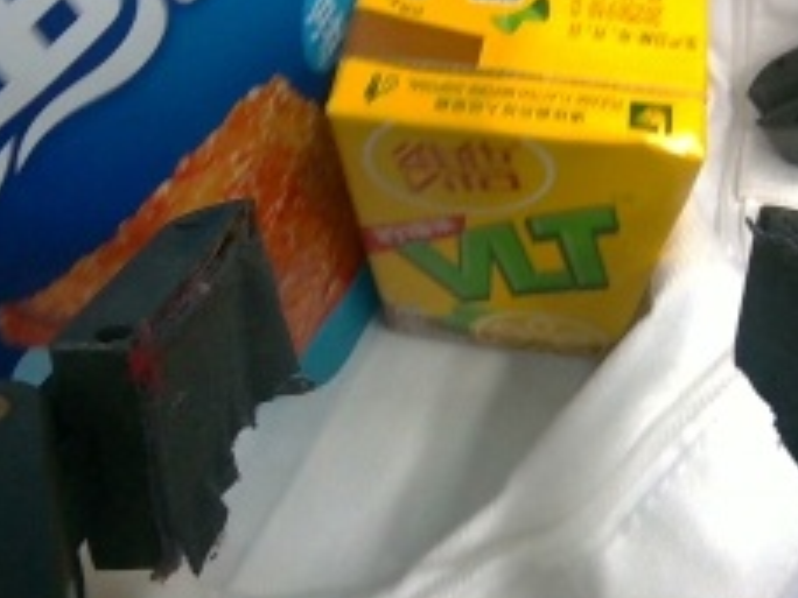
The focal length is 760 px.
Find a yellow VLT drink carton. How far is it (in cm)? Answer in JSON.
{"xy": [519, 110], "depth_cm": 12.6}
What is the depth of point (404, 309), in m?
0.199
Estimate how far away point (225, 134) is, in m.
0.132
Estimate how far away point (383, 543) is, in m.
0.195
